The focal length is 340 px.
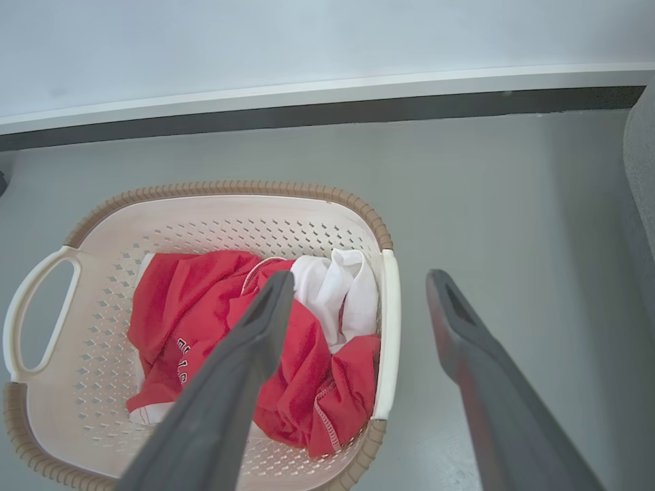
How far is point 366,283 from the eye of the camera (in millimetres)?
304

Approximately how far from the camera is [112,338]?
0.341m

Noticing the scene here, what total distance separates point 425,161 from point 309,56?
0.187 meters

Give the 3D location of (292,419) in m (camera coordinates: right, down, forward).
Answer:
(-0.030, 0.145, 0.269)

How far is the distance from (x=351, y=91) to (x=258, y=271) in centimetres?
25.8

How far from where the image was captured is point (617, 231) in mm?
310

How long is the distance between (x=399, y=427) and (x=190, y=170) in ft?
1.479

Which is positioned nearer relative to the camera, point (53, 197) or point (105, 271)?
point (105, 271)

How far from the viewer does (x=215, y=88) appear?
0.487 m

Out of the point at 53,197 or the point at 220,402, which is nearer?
the point at 220,402

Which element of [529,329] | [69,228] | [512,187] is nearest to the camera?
[529,329]

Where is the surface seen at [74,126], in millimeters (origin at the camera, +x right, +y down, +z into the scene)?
(-414, -195, 592)

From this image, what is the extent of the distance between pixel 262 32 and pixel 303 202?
9.61 inches

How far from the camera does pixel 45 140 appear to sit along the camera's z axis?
0.640 metres

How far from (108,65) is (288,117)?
24.9cm

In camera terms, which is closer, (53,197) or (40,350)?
(40,350)

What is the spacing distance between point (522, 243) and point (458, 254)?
71 millimetres

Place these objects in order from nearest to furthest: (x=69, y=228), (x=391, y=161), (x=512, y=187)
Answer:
(x=512, y=187) → (x=391, y=161) → (x=69, y=228)

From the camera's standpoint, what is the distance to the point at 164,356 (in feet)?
1.141

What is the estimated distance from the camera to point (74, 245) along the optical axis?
31.4cm

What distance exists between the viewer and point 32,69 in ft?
1.694

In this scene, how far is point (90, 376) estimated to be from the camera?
0.314m

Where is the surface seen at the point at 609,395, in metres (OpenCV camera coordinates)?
(0.259, 0.137, 0.256)
